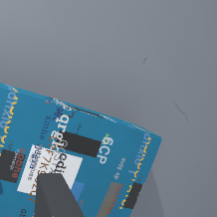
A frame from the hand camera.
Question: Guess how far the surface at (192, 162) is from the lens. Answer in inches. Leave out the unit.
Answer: 8.3

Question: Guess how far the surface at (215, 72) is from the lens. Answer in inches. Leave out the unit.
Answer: 8.1

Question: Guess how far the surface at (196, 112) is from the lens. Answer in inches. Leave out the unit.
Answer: 8.0

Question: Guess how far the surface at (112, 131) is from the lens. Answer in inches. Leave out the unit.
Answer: 5.8

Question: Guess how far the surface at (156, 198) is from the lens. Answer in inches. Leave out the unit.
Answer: 8.0

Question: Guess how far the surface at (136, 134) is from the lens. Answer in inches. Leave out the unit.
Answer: 6.0

